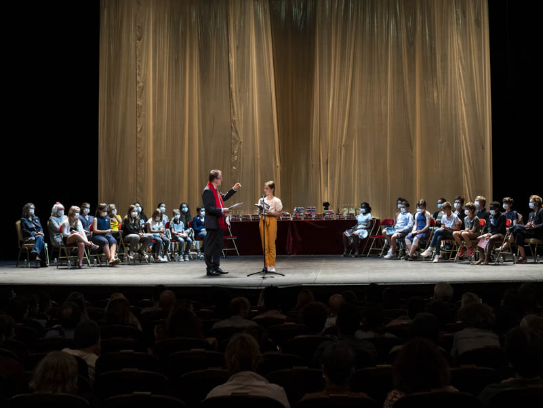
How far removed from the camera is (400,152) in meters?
15.7

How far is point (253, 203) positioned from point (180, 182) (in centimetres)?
186

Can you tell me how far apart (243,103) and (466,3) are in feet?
18.3

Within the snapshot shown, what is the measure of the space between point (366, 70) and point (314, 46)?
1.36 metres

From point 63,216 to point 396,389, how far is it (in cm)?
1005

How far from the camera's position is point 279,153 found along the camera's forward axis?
16.2 m

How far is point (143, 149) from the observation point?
16.4 m

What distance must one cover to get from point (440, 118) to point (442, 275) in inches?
293

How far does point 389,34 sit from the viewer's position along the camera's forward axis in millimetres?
15869

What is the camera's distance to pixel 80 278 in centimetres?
912

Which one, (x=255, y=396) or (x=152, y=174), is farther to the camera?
(x=152, y=174)

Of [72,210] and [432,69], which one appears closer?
[72,210]

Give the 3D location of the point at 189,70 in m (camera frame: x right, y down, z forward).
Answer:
(-1.97, -3.19, 16.36)

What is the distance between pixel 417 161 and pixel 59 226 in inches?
320

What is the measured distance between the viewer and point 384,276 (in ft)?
29.3

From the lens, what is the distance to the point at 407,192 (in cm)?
1568

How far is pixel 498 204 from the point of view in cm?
1101

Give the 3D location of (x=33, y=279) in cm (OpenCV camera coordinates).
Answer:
(-316, 100, 907)

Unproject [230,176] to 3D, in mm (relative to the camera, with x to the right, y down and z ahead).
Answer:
(-983, -661, 16239)

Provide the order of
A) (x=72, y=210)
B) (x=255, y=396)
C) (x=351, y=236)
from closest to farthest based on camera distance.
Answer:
1. (x=255, y=396)
2. (x=72, y=210)
3. (x=351, y=236)

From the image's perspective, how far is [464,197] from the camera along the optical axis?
14.9 meters

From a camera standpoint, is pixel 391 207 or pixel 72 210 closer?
pixel 72 210

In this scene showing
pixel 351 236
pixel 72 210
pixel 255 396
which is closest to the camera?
pixel 255 396
